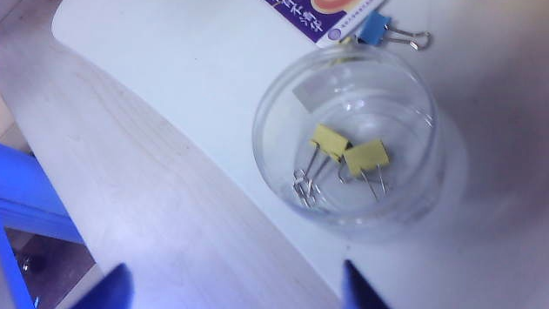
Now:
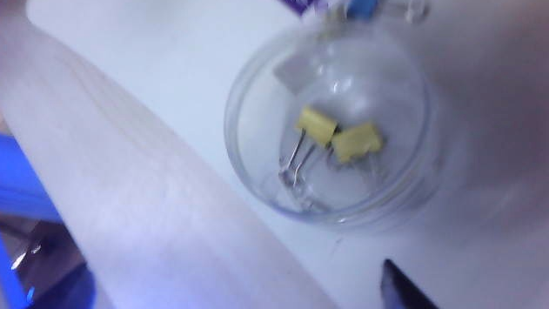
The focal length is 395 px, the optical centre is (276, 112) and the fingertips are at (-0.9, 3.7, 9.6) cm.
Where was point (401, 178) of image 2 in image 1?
[406, 189]
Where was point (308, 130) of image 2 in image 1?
[322, 144]
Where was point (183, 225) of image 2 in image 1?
[195, 234]
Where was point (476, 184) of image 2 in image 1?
[476, 195]
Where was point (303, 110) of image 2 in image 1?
[318, 127]
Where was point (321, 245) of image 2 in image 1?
[332, 250]
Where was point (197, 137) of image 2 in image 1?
[219, 149]
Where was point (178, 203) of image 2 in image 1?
[192, 214]
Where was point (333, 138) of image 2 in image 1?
[345, 152]
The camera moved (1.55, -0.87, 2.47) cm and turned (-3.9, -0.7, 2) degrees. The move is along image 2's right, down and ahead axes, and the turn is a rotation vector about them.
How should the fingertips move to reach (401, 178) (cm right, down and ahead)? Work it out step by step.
Match in image 1: (406, 189)
Lens distortion: small
With the camera's turn undone = (406, 189) rotated by (3.9, 0.7, -2) degrees = (412, 157)
Shift in y = 157 − 178 = -21 px
Pixels from centre = 157 − 112 = 45 px
Depth = (focal length × move down − pixels from centre × move ahead) / shift = (395 × (-0.87) − 45 × 2.47) / (-21) = (-343.65 − 111.15) / (-21) = -454.8 / (-21) = 21.7 cm
Right of the camera = (x − centre x) × depth / focal length = (401 − 276) × 21.7 / 395 = 6.9 cm
Down from the camera = (y − centre y) × depth / focal length = (178 − 112) × 21.7 / 395 = 3.6 cm
Offset = (right, down, depth) − fingertips = (6.9, 3.6, 21.7) − (-0.9, 3.7, 9.6) = (7.8, -0.1, 12.1) cm
Is that point where the fingertips would close? no
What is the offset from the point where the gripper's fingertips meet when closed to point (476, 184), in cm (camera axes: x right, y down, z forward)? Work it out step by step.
Match in image 1: (476, 195)
Lens distortion: small
With the camera's turn undone = (476, 195) rotated by (3.9, 0.7, -2) degrees = (482, 161)
Shift in y = 161 − 184 = -23 px
Pixels from centre = 161 − 112 = 49 px
Depth = (focal length × move down − pixels from centre × move ahead) / shift = (395 × (-0.87) − 49 × 2.47) / (-23) = (-343.65 − 121.03) / (-23) = -464.68 / (-23) = 20.2 cm
Right of the camera = (x − centre x) × depth / focal length = (476 − 276) × 20.2 / 395 = 10.2 cm
Down from the camera = (y − centre y) × depth / focal length = (184 − 112) × 20.2 / 395 = 3.7 cm
Offset = (right, down, depth) − fingertips = (10.2, 3.7, 20.2) − (-0.9, 3.7, 9.6) = (11.1, 0.0, 10.6) cm
Is that point where the fingertips would close? no
